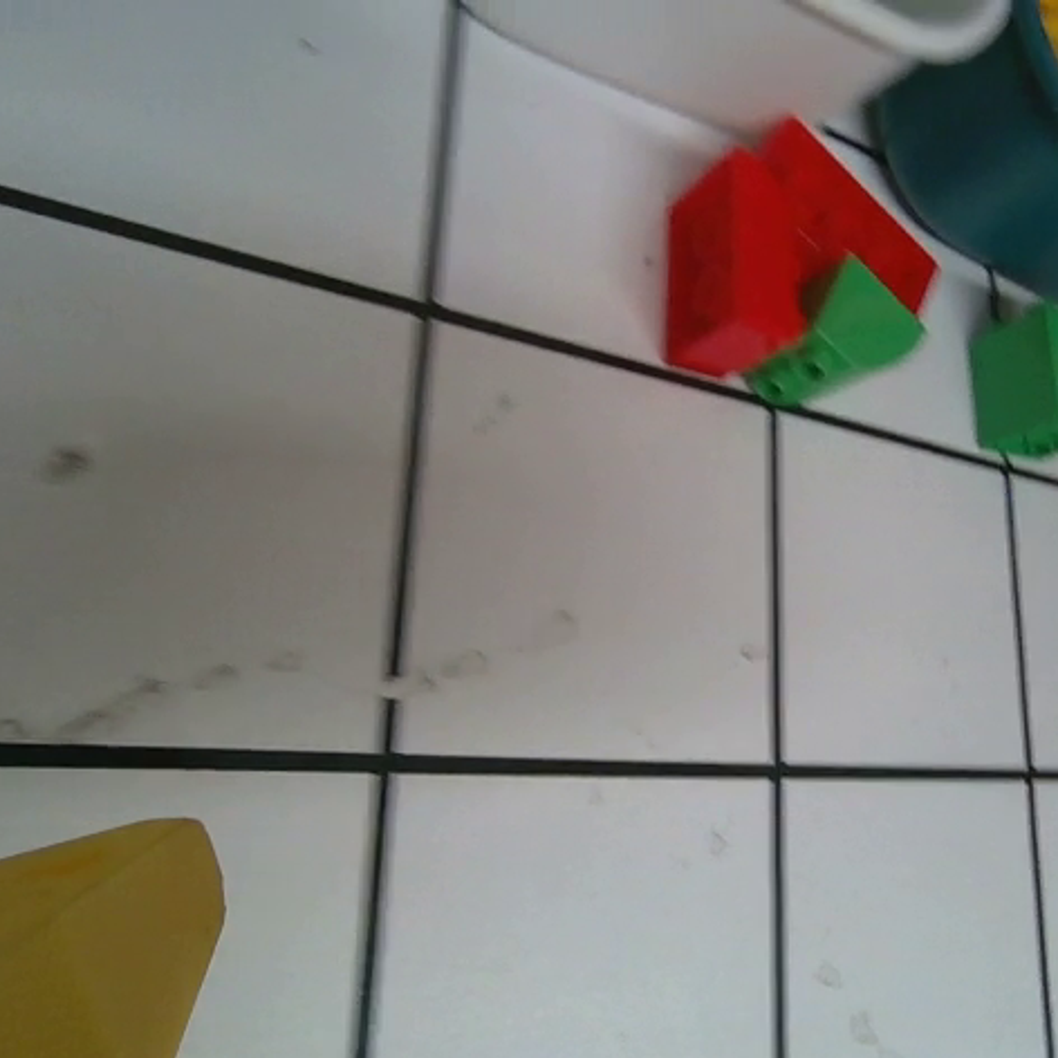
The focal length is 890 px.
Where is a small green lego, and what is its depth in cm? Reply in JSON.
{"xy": [839, 337], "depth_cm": 22.3}
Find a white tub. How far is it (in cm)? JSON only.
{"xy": [826, 45], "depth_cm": 21.5}
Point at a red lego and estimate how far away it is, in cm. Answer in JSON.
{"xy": [781, 243], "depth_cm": 21.9}
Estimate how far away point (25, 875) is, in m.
0.077
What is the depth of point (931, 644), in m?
0.263
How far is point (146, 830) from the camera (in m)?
0.085
